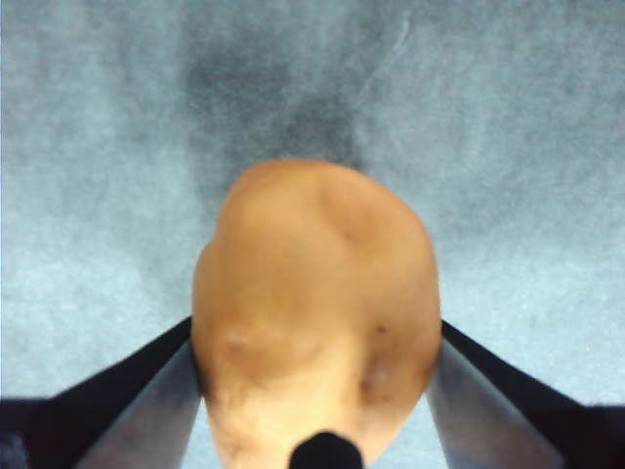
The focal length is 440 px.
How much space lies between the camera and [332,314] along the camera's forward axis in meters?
0.082

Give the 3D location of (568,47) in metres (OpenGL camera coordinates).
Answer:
(0.068, 0.051, -0.121)

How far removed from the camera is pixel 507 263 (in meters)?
0.153

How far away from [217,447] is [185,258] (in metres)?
0.066

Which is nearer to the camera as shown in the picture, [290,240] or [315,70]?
[290,240]

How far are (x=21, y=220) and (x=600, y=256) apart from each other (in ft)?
0.629

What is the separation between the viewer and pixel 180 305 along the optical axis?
0.157 m

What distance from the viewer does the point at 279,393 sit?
83 mm

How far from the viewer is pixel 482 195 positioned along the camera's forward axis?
14.1 centimetres

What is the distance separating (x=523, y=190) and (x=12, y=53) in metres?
0.152

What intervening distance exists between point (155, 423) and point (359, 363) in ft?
0.142

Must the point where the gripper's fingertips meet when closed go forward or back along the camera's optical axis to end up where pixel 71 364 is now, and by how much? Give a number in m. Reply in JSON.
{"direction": "forward", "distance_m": 0.035}

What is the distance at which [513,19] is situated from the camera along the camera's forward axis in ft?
0.384

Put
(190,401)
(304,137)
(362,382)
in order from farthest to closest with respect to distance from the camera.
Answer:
(304,137) → (190,401) → (362,382)

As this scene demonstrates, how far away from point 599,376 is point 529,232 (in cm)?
8.1

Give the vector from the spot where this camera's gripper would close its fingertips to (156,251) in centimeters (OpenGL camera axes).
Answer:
(-5.4, 2.0, -1.3)

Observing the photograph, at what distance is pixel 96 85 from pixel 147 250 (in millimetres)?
53

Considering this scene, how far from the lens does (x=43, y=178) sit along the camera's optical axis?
0.133 m

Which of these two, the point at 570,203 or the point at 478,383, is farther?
the point at 570,203

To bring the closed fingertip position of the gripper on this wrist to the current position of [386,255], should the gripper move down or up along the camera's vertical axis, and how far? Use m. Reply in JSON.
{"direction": "up", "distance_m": 0.021}

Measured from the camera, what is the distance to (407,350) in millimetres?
90

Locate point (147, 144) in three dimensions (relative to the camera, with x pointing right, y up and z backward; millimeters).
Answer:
(-50, 26, -129)

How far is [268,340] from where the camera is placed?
0.266ft

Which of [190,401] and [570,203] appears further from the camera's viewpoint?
[570,203]

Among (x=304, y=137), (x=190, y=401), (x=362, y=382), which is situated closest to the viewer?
(x=362, y=382)

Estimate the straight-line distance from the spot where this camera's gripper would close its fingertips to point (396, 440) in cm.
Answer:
9.5

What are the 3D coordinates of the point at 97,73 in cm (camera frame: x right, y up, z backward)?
(-6.0, 4.3, -12.0)
